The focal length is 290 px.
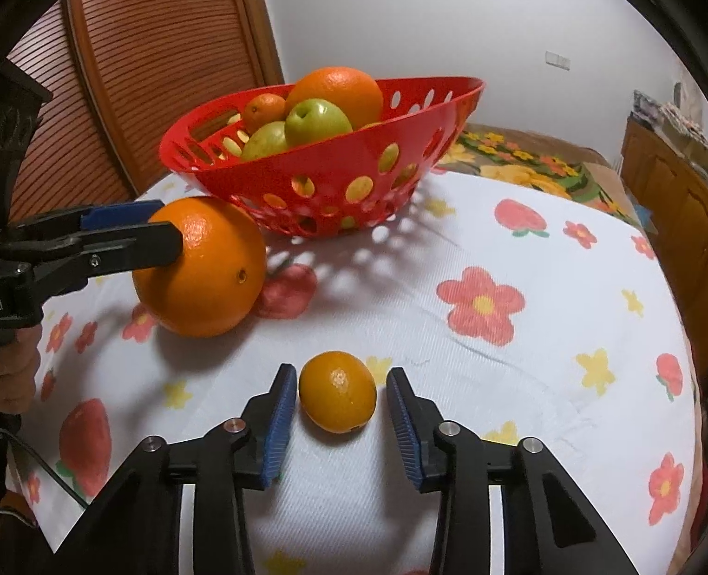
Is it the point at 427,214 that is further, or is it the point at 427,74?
the point at 427,74

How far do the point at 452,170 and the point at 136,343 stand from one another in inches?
35.24

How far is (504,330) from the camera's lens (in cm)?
14.1

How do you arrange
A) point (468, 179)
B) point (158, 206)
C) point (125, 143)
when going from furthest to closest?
point (125, 143) > point (468, 179) > point (158, 206)

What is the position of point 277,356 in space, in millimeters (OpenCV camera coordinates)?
(-41, 37, 146)

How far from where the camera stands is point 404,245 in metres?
0.19

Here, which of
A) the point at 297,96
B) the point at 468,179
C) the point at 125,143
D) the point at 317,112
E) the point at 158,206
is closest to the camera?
the point at 158,206

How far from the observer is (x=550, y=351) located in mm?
127

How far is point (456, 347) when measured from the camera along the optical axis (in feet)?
0.46

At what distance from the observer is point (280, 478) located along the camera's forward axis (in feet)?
0.34

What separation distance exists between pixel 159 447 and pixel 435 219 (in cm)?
21.4

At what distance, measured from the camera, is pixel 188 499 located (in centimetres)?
9.3

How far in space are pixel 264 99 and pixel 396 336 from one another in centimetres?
23.7

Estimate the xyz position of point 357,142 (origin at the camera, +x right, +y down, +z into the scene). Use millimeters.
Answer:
(2, -59, 106)

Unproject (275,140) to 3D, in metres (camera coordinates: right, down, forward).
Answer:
(-0.061, -0.117, 0.199)

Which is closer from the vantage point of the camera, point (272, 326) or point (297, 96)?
point (272, 326)

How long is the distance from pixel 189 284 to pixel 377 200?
11.2 cm

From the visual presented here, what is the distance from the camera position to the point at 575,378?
114 millimetres

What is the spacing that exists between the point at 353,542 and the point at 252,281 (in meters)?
0.13

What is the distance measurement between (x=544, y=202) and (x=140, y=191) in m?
0.92

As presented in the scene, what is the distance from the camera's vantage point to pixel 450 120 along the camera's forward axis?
0.387ft

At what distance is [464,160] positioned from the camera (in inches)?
33.43

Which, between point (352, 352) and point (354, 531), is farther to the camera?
point (352, 352)
